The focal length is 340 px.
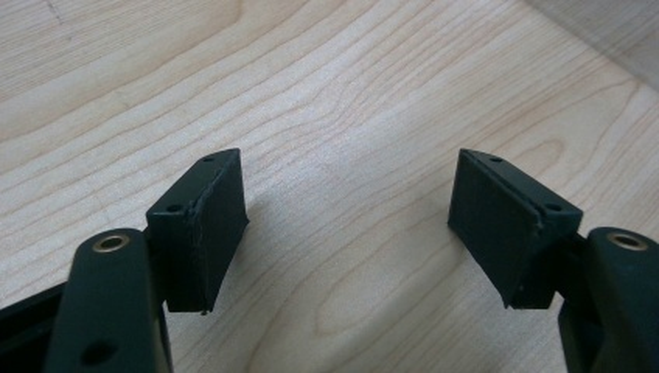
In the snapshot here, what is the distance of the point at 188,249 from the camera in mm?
69

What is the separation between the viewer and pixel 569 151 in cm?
12.0

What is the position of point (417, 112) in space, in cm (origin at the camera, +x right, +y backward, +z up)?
(3.3, -12.6, 2.8)

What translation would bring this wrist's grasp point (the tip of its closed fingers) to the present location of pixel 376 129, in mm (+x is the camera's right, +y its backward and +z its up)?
(12, -15, 16)

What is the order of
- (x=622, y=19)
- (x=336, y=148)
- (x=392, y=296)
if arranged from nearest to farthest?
(x=392, y=296) < (x=336, y=148) < (x=622, y=19)

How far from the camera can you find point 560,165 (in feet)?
0.386

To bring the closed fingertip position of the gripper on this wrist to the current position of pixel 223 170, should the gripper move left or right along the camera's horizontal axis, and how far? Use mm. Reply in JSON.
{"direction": "left", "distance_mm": 31}

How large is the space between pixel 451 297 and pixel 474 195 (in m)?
0.032

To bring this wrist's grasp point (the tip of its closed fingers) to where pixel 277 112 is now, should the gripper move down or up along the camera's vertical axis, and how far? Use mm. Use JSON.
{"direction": "up", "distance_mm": 23}

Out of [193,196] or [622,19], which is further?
[622,19]

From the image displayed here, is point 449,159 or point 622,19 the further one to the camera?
point 622,19

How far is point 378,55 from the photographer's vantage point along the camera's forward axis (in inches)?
5.40

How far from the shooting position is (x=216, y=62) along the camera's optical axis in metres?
0.134

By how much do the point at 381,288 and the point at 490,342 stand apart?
0.033 m

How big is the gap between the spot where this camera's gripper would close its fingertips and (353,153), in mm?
13

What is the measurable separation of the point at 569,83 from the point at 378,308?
118 millimetres

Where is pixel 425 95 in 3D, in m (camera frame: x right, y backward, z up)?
(0.037, -0.129, 0.035)

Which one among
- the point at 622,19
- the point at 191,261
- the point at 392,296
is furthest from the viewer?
the point at 622,19

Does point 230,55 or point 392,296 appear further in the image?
point 230,55

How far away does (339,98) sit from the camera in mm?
128

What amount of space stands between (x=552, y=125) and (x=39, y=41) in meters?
0.205

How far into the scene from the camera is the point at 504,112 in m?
0.127

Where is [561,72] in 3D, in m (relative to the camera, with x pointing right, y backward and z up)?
(0.094, -0.136, 0.046)

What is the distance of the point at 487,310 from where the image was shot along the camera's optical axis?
0.097 meters

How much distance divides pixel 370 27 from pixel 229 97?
6.7 centimetres

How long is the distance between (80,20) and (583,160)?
0.677ft

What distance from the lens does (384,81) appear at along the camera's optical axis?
132 millimetres
